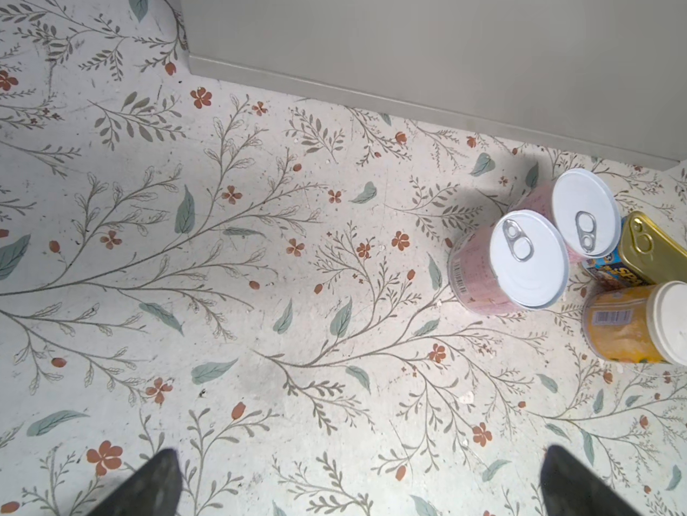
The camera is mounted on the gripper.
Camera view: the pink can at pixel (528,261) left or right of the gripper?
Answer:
For the pink can at pixel (528,261), it's right.
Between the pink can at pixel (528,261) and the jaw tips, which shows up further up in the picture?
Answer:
The pink can at pixel (528,261) is further up in the picture.
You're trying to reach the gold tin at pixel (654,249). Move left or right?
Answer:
Right, I think.
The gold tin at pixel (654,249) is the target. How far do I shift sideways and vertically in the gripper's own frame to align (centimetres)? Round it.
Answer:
Move 28 centimetres to the right and 6 centimetres down.
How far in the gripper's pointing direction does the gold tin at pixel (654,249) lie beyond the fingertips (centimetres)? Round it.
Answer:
Looks like 25 centimetres.
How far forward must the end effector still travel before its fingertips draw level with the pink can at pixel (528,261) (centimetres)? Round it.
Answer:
Approximately 19 centimetres.
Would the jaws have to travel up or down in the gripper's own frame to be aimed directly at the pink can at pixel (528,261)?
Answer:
For pointing at the pink can at pixel (528,261), the required vertical shift in the gripper's own frame is down.
